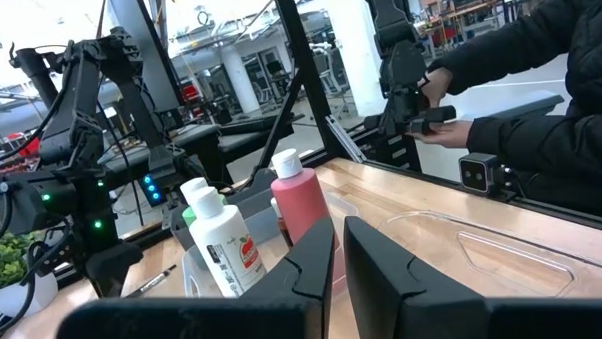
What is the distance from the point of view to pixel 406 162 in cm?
93.7

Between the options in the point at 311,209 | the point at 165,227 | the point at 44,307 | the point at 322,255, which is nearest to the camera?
the point at 322,255

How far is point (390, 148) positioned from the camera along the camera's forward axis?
35.60 inches

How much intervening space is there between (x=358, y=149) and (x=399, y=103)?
26.7 centimetres

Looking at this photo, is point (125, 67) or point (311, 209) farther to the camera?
point (125, 67)

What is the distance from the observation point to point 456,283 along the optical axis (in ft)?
0.204

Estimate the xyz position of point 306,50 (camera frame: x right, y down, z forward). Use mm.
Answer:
(14, -288, 783)

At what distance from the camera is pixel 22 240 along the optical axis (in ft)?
1.794

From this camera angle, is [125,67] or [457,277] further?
[125,67]

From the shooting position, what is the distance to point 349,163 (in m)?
0.765

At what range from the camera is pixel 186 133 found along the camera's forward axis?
1146 mm

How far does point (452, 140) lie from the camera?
20.10 inches

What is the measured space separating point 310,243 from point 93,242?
0.468 metres

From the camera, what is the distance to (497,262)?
0.329 meters

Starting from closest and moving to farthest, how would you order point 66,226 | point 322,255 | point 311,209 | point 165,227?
point 322,255
point 311,209
point 66,226
point 165,227

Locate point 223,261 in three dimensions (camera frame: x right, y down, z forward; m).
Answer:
(-0.071, 0.084, 0.298)

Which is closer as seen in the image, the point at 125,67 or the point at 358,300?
the point at 358,300

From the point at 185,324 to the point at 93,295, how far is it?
2.212ft

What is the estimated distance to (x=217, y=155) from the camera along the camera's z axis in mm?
1129

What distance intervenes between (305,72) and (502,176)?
0.507 m

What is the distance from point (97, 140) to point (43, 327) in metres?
0.315

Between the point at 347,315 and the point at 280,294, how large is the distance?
0.305m

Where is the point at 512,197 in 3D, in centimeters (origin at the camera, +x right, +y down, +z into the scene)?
(29.4, 3.9, 43.9)
